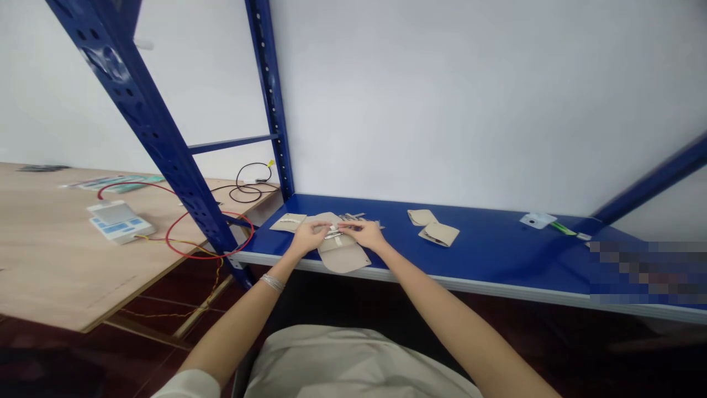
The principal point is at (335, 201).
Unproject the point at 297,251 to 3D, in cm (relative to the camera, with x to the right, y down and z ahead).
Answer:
(-8.1, 14.0, 36.8)

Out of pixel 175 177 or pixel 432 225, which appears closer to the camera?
pixel 175 177

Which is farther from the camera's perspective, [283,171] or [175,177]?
[283,171]

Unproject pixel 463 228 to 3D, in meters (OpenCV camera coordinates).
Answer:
(0.445, 0.128, 0.610)

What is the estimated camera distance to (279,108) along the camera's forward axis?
53.8cm

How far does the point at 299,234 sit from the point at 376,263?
0.190 m

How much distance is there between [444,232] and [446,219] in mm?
149

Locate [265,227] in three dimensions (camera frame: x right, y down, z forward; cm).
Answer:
(-20.7, 10.4, 51.4)

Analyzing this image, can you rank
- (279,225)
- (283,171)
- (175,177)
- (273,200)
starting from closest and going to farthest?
1. (175,177)
2. (279,225)
3. (283,171)
4. (273,200)

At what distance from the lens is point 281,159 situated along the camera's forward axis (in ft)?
2.118

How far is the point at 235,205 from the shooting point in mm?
551

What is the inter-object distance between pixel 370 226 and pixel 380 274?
136 millimetres

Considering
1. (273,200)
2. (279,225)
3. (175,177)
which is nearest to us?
(175,177)

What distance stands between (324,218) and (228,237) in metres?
0.254

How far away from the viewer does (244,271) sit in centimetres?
50.1

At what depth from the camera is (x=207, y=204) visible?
327mm

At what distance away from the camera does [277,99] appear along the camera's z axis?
52.4 cm

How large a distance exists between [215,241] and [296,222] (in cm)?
20.4

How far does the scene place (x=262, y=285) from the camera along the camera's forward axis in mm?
319

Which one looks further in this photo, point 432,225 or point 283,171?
point 283,171

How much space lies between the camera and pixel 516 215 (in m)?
0.580

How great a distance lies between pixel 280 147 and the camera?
0.613 meters

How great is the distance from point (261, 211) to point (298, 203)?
21.5 centimetres
